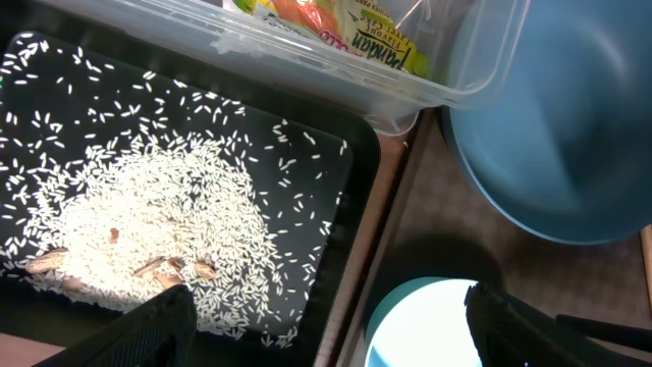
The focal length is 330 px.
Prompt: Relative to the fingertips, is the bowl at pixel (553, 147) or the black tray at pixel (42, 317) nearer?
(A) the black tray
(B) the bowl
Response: (A) the black tray

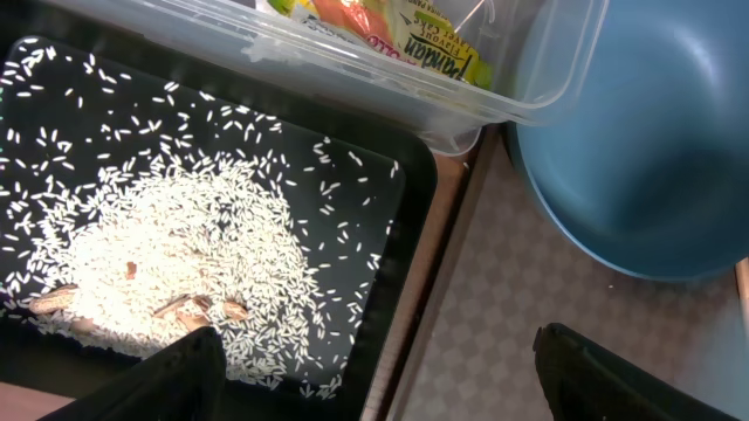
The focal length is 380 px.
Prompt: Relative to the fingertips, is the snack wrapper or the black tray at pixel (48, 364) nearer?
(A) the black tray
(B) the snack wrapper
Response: (B) the snack wrapper

